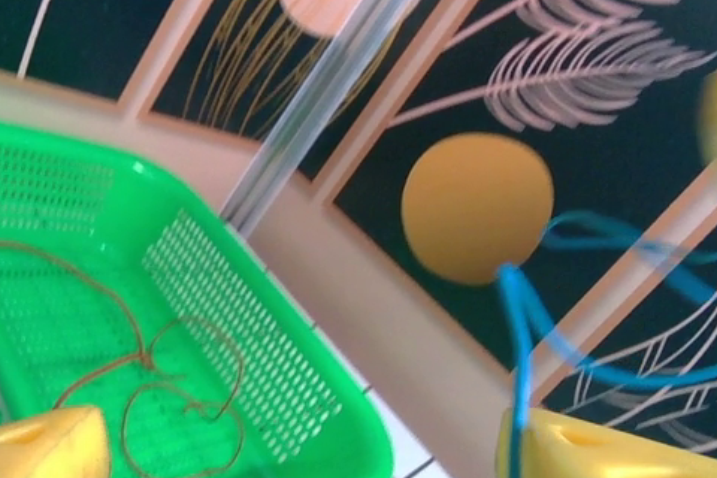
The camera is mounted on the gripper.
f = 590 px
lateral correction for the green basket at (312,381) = Right
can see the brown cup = No
